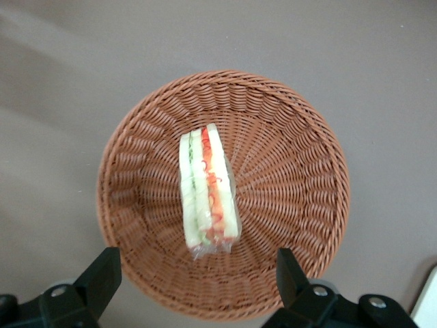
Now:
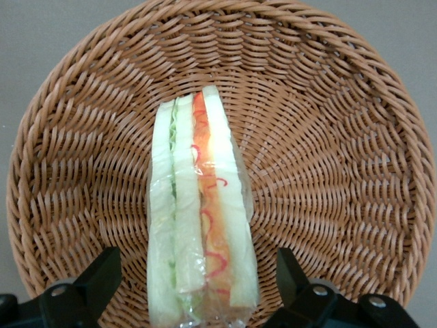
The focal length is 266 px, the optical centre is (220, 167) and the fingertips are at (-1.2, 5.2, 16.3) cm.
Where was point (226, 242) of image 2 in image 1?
[221, 208]
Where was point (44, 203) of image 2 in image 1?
[115, 198]
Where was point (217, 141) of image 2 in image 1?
[216, 157]
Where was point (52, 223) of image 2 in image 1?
[119, 210]
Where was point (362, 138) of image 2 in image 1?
[307, 150]
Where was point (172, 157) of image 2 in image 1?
[191, 167]
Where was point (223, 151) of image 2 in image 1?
[220, 163]
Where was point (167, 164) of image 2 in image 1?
[189, 171]
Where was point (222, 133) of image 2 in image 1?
[219, 153]
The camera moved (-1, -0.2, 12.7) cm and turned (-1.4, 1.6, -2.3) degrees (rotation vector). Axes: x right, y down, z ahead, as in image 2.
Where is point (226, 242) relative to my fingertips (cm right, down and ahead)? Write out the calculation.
In image 1: (221, 208)
Lens distortion: small
Corrected for the turn = (221, 208) rotated by (1.4, -1.6, 2.3) degrees = (212, 201)
Parallax in y = 201 - 242 = -41 px
Pixels from centre = 201 - 167 = 34 px
Depth = (focal length * move down - pixels from centre * move ahead) / parallax = (266 * (-0.2) - 34 * 12.7) / (-41) = (-53.2 - 431.8) / (-41) = -485 / (-41) = 11.8 cm
Right of the camera = (x - centre x) * depth / focal length = (226 - 220) * 11.8 / 266 = 0.3 cm
Down from the camera = (y - centre y) * depth / focal length = (242 - 167) * 11.8 / 266 = 3.3 cm
From the fingertips = (right, down, depth) - fingertips = (0.3, 3.3, 11.8) - (-1.2, 5.2, 16.3) = (1.5, -1.9, -4.5) cm
If I closed now, would that point be between the fingertips? no
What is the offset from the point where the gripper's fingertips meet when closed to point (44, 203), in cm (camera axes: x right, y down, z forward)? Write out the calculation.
In image 1: (115, 198)
Lens distortion: small
Corrected for the turn = (115, 198) rotated by (1.4, -1.6, 2.3) degrees = (106, 187)
Parallax in x = 106 - 44 = 62 px
Pixels from centre = 106 - 220 = -114 px
Depth = (focal length * move right - pixels from centre * move ahead) / parallax = (266 * (-1) - (-114) * 12.7) / 62 = (-266 - (-1447.8)) / 62 = 1181.8 / 62 = 19.1 cm
Right of the camera = (x - centre x) * depth / focal length = (44 - 220) * 19.1 / 266 = -12.6 cm
Down from the camera = (y - centre y) * depth / focal length = (203 - 167) * 19.1 / 266 = 2.6 cm
From the fingertips = (right, down, depth) - fingertips = (-12.6, 2.6, 19.1) - (-1.2, 5.2, 16.3) = (-11.4, -2.6, 2.8) cm
If I closed now, would that point be between the fingertips? no
